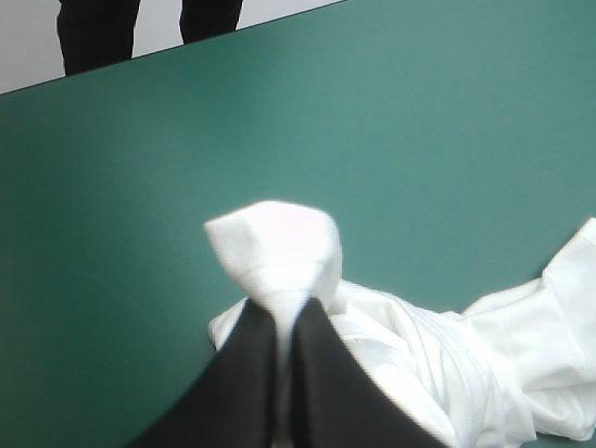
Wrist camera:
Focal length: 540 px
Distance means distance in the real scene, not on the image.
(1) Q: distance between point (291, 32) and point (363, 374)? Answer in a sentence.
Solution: My estimate is 522 mm.
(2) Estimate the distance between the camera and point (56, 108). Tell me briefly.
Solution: 496 mm from the camera.
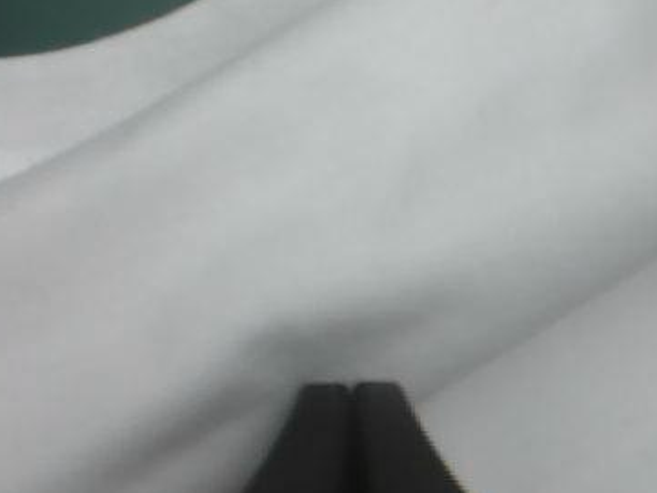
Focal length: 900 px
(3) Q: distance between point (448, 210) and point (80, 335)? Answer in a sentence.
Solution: My estimate is 55 mm.
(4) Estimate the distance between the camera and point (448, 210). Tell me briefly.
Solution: 132 mm from the camera.
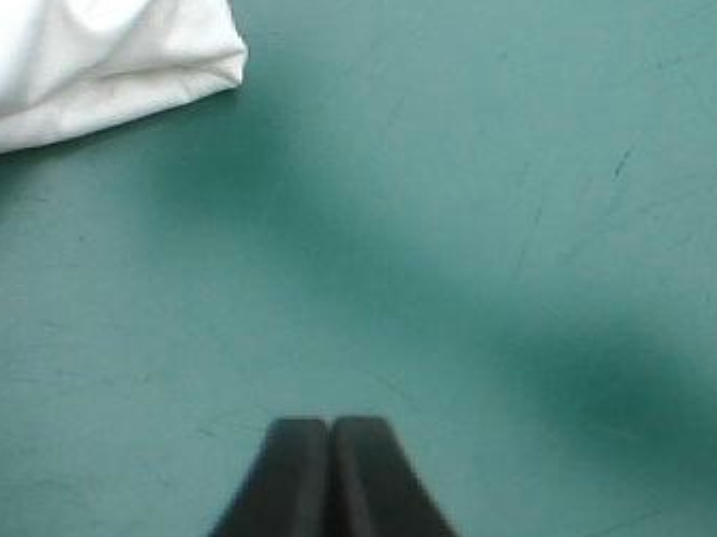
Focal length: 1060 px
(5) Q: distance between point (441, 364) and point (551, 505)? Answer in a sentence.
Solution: My estimate is 70 mm.
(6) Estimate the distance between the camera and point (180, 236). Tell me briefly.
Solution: 438 mm from the camera.
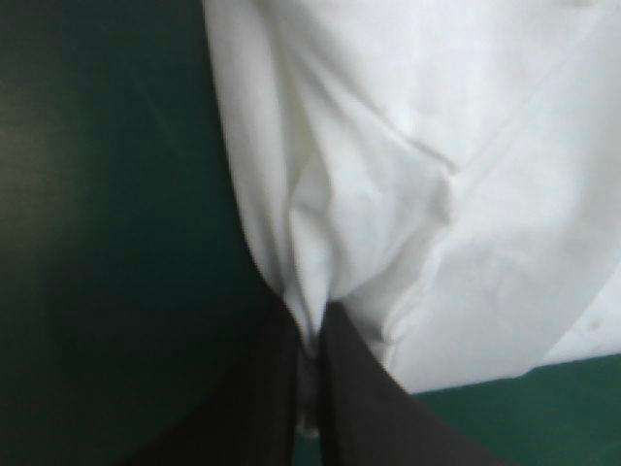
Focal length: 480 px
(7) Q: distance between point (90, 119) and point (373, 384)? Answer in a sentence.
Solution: My estimate is 74 mm.
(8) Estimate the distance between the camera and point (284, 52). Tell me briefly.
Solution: 95 mm from the camera.
